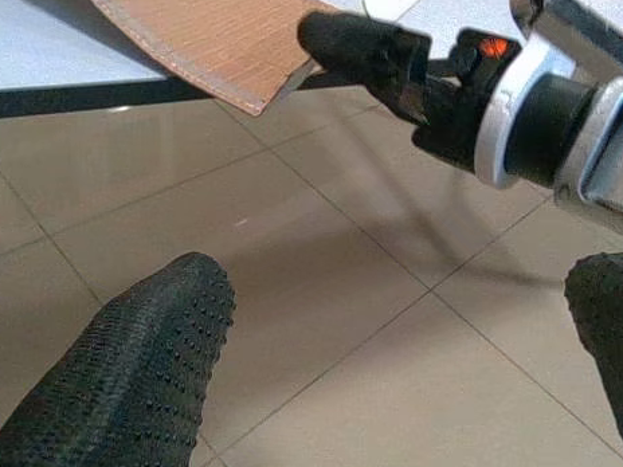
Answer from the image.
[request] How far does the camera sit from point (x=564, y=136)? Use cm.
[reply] About 20 centimetres from the camera.
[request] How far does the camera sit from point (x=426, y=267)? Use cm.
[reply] About 104 centimetres from the camera.
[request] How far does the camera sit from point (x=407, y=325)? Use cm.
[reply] About 95 centimetres from the camera.
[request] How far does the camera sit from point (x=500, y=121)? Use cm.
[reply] About 20 centimetres from the camera.
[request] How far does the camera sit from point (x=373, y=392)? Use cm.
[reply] About 87 centimetres from the camera.
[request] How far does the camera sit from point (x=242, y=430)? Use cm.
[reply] About 81 centimetres from the camera.
